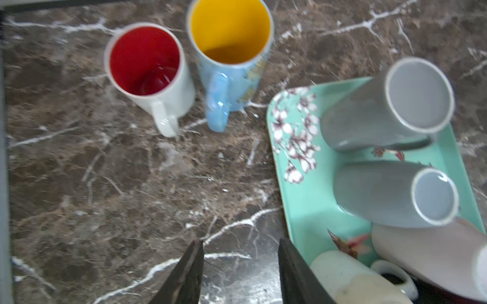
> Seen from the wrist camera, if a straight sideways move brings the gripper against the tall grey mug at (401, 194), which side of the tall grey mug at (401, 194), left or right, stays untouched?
Right
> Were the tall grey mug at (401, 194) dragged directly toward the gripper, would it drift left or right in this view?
Left
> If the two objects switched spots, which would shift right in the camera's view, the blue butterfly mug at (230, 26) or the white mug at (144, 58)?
The white mug
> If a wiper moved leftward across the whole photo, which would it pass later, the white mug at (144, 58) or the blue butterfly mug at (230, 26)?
The white mug
